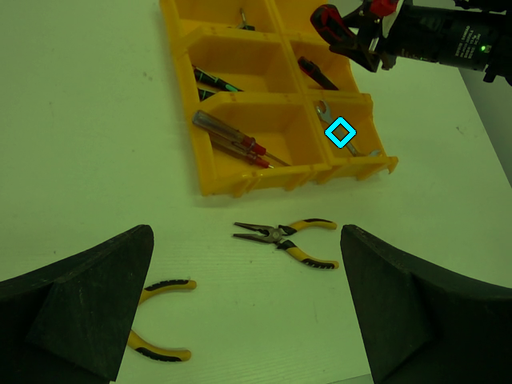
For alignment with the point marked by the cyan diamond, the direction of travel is right.
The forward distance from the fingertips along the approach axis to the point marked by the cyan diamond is 12.3 inches.
